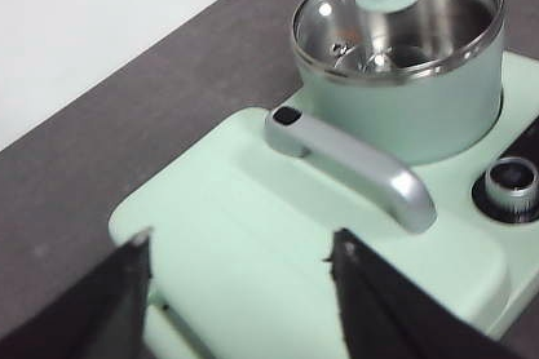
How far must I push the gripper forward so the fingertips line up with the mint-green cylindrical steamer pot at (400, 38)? approximately 32 centimeters
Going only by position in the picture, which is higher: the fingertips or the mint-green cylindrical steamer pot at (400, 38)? the mint-green cylindrical steamer pot at (400, 38)
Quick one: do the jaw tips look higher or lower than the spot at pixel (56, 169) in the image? lower
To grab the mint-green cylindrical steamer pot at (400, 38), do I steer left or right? right
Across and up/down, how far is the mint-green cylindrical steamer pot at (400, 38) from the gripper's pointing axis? right 12 centimeters, down 3 centimeters
